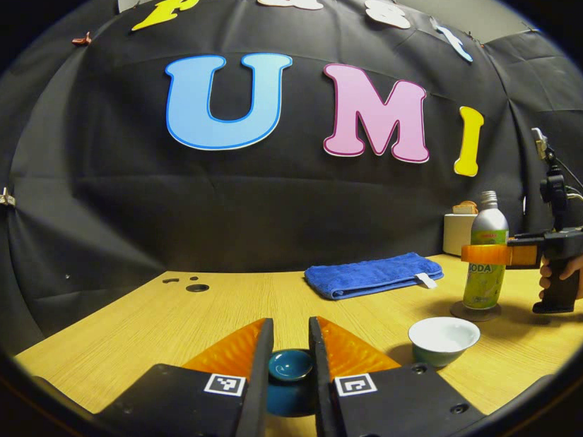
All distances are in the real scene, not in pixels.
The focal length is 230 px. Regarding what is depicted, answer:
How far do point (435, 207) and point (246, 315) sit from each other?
710mm

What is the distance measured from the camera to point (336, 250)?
64.3 centimetres

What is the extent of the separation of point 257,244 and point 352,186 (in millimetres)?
314

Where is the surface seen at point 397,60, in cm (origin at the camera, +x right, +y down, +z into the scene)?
(35.3, -59.3, 50.8)

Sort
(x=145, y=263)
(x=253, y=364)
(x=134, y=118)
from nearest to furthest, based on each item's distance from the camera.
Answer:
(x=253, y=364), (x=134, y=118), (x=145, y=263)

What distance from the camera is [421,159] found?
24.06 inches

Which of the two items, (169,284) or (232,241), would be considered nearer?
(169,284)

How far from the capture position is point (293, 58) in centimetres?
46.3

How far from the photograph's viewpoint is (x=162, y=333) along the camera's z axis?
0.825ft

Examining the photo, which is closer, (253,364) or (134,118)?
(253,364)

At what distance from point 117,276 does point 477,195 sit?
1.320 meters

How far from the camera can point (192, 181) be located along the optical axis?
1.662 ft

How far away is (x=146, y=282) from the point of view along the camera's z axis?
53.7cm

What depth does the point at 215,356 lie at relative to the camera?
0.084m

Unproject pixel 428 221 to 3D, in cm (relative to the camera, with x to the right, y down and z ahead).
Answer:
(48.1, 1.2, 68.9)

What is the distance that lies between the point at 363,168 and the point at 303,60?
386 millimetres

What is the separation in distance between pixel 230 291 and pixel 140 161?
42.3cm

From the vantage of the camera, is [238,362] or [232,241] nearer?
[238,362]

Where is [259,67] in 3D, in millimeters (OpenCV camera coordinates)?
(-80, -439, 453)

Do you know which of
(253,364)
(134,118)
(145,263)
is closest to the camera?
(253,364)

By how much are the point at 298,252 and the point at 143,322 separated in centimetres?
44.4

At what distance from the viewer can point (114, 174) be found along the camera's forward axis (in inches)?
17.40

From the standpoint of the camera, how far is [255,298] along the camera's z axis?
436mm
